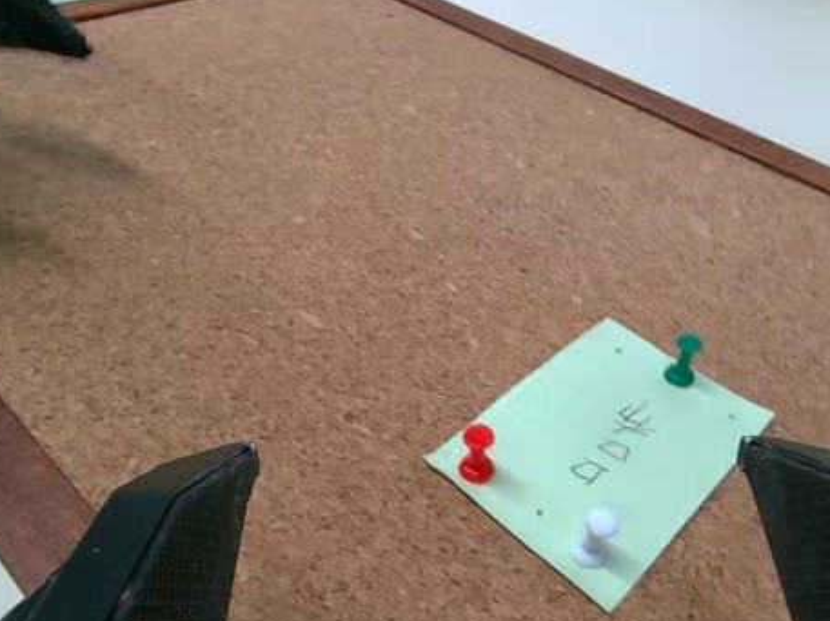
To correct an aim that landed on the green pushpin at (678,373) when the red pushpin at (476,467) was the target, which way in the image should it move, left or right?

left

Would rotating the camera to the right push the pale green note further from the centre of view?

no

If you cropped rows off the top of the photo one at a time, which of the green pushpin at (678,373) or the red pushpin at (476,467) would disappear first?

the green pushpin

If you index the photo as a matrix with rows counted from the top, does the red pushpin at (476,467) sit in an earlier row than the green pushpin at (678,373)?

no

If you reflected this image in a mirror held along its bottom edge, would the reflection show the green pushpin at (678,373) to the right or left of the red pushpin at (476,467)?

right

